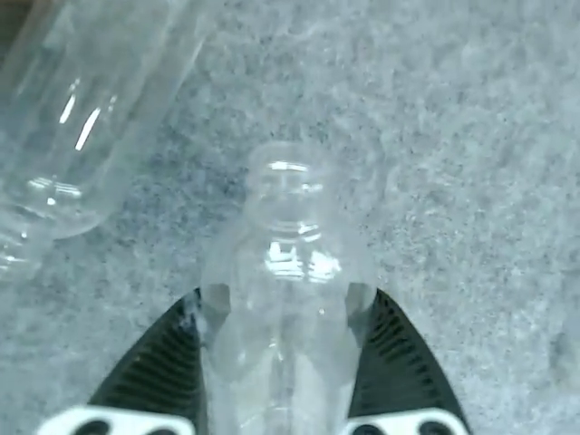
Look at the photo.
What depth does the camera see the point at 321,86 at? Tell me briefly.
Roughly 6.0 in from the viewpoint.
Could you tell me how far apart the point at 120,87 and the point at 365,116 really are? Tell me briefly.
Close to 3.5 in.
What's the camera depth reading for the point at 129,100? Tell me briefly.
5.5 in, roughly.
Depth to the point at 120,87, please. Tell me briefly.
The camera is 5.5 in from the point at 120,87.
